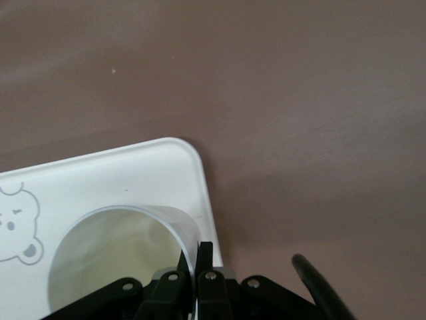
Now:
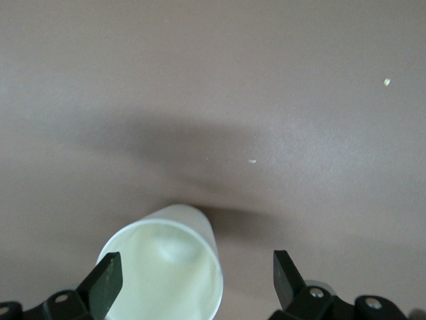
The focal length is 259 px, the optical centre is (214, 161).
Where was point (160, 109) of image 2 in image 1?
[402, 57]
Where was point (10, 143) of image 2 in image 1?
[273, 140]
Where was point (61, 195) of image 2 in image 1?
[338, 167]
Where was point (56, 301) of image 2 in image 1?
on the gripper
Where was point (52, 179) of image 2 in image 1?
[325, 156]
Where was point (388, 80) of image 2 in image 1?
out of view
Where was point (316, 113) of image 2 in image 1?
out of view
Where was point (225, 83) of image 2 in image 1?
out of view
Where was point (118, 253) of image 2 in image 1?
on the gripper
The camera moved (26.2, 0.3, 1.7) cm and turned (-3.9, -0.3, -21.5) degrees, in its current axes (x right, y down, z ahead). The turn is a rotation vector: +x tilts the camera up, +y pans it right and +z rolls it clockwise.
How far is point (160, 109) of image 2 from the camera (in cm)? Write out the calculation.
Same point in image 1: (402, 57)
Lens distortion: small
Without the rotation = (402, 57) rotated by (3.9, 0.3, 21.5) degrees = (437, 115)
Parallax in x = 437 − 160 = 277 px
Pixels from centre = 437 − 214 = 223 px
Depth = (focal length × move right − pixels from centre × move ahead) / parallax = (259 × 26.2 − 223 × 1.7) / 277 = (6785.8 − 379.1) / 277 = 6406.7 / 277 = 23.1 cm
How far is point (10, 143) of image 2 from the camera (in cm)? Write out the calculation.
Same point in image 1: (273, 140)
Lens distortion: small
Without the rotation = (273, 140) rotated by (3.9, 0.3, 21.5) degrees = (282, 146)
Parallax in x = 282 − 10 = 272 px
Pixels from centre = 282 − 214 = 68 px
Depth = (focal length × move right − pixels from centre × move ahead) / parallax = (259 × 26.2 − 68 × 1.7) / 272 = (6785.8 − 115.6) / 272 = 6670.2 / 272 = 24.5 cm
